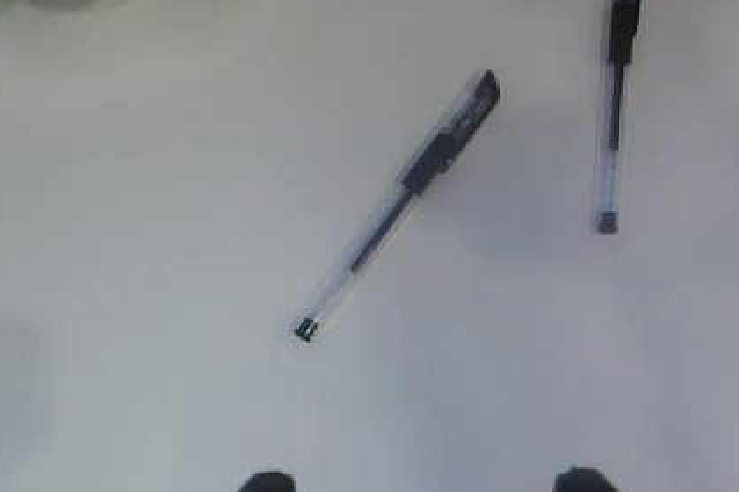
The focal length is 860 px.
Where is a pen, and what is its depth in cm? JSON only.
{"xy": [477, 97], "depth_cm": 39.8}
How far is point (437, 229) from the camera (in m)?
0.390
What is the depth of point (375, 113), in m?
0.398
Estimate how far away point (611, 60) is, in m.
0.413
